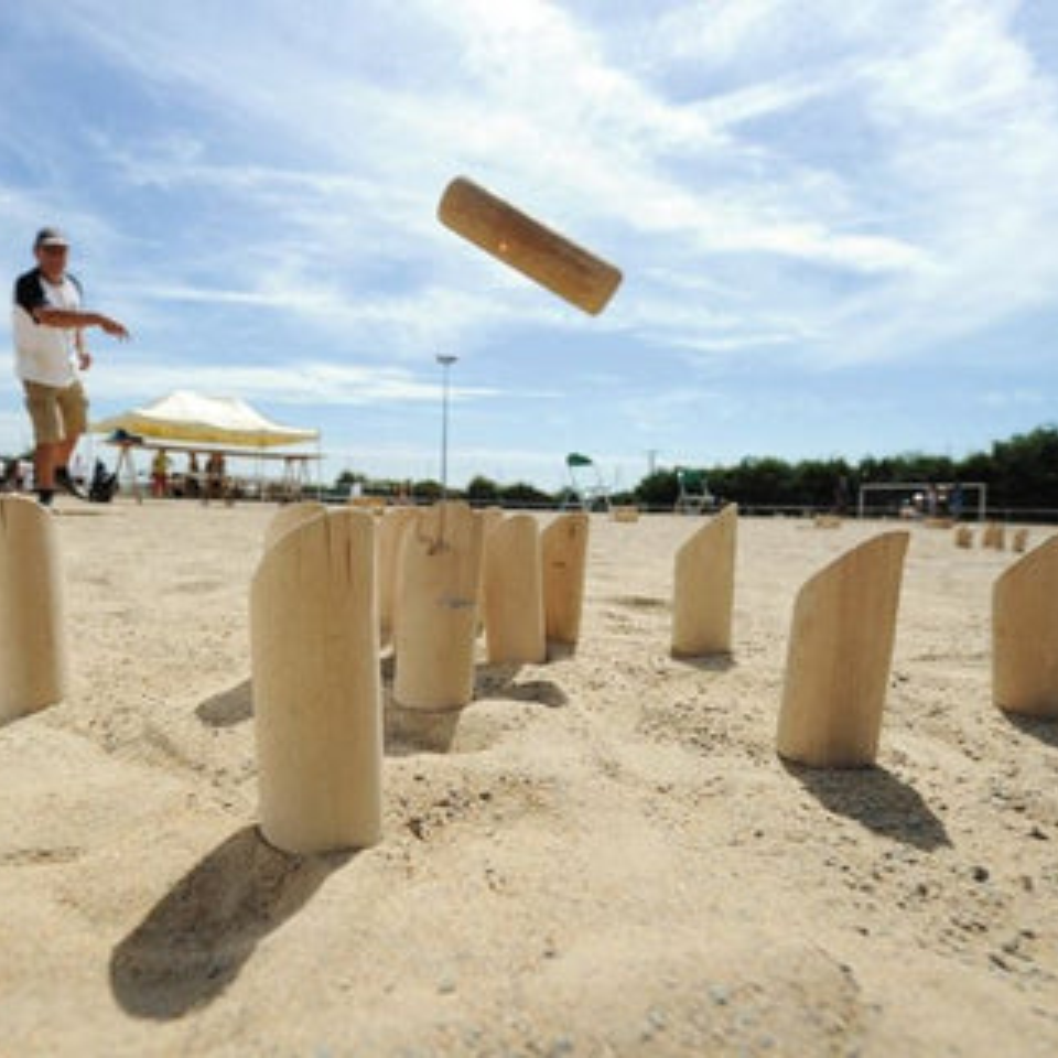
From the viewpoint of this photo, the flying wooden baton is 0.972 meters away.
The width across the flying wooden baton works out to 0.049 meters.
